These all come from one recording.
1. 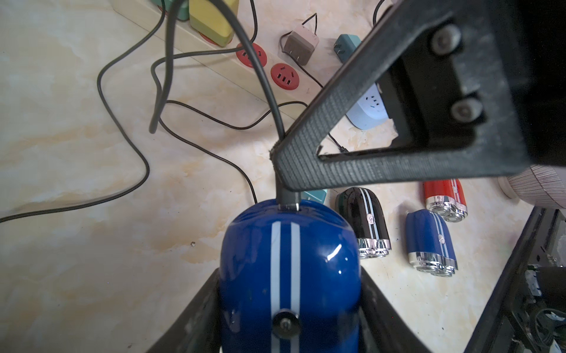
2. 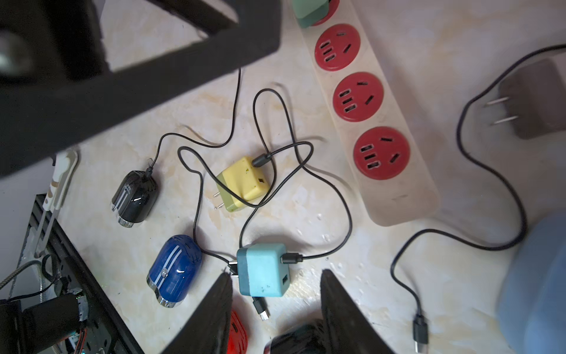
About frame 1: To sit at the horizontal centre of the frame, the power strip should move right.
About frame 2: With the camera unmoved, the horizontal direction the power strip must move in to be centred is left.
